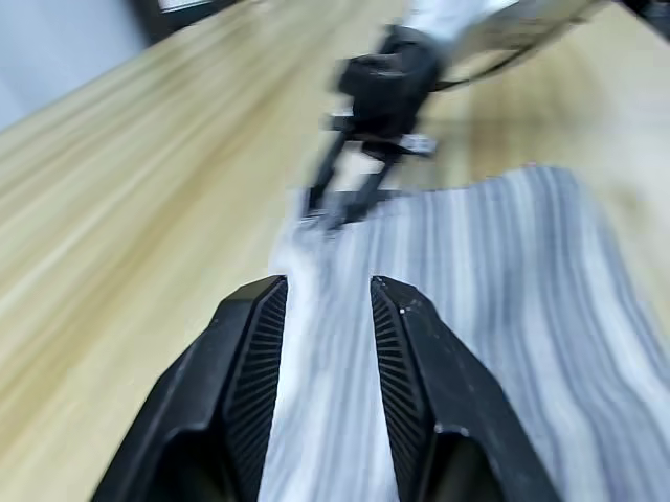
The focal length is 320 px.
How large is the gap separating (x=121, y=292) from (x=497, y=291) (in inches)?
10.67

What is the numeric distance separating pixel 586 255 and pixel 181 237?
302 mm

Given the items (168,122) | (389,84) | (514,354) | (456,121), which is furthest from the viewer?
(168,122)

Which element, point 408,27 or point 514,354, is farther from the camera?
point 408,27

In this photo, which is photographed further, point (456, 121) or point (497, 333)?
point (456, 121)

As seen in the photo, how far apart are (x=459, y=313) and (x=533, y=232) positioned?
80 mm

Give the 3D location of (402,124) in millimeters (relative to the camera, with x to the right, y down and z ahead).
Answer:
(47, -106, 233)

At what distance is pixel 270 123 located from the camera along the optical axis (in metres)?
0.409

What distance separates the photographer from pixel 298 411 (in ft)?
0.537

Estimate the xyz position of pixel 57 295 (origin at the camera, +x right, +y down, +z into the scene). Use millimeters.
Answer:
(-233, 22, 261)

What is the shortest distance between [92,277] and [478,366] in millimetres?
313

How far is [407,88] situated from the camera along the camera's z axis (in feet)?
0.725

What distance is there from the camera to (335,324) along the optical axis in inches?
7.53

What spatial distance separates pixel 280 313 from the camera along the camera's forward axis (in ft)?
0.290

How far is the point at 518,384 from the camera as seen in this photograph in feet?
0.501

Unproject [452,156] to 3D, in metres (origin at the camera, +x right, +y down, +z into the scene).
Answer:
(0.103, -0.103, 0.288)

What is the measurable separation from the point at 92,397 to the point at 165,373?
0.185 meters

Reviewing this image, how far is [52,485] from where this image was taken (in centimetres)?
16.1

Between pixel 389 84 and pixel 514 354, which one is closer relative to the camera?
pixel 514 354

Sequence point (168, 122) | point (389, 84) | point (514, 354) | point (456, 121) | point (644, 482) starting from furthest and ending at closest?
point (168, 122), point (456, 121), point (389, 84), point (514, 354), point (644, 482)

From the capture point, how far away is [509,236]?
209 millimetres

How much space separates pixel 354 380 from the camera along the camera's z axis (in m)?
0.169

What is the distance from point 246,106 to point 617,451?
20.55 inches
